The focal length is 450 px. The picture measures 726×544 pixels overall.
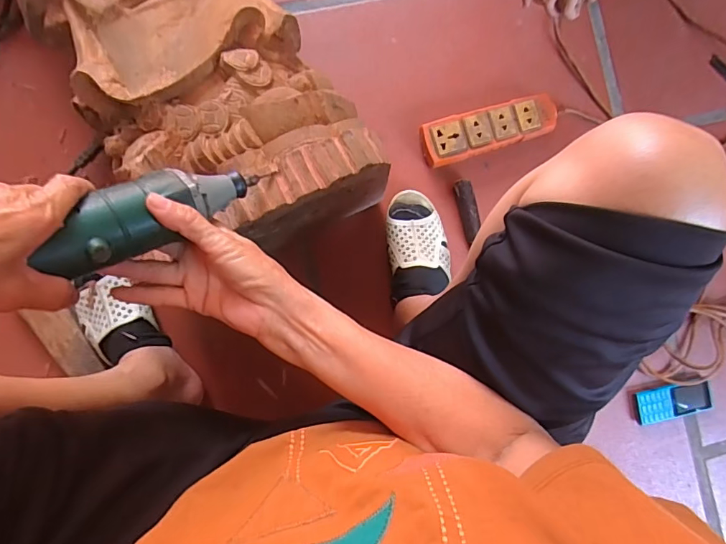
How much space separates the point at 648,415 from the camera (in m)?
0.668

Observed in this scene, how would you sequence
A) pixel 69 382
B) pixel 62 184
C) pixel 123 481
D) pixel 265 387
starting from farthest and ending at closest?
pixel 265 387
pixel 69 382
pixel 123 481
pixel 62 184

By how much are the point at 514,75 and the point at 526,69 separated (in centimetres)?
2.3

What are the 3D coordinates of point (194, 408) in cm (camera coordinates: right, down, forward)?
(-15.8, 13.0, 44.1)

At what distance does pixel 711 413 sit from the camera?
2.237 feet

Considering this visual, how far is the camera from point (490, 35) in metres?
0.665

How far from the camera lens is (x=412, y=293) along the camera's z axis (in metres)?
0.591

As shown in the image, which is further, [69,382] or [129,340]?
[129,340]

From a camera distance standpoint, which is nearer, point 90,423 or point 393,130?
point 90,423

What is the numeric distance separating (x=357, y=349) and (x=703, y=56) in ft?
2.532

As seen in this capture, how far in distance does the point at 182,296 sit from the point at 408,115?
1.447 feet

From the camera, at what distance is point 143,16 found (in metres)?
0.456

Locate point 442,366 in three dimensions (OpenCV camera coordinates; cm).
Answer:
(6.5, 7.6, 35.7)

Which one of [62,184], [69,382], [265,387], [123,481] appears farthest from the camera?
[265,387]

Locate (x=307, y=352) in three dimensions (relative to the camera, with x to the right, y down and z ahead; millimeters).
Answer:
(-43, 64, 360)

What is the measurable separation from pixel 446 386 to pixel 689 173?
0.213 meters

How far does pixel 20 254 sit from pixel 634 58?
819 millimetres

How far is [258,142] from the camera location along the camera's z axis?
0.448 meters

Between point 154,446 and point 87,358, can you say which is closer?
point 154,446

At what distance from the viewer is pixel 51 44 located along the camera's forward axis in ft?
1.752

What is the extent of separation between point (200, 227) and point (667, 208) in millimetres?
304

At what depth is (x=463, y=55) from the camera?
665 mm

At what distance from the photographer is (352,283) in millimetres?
670
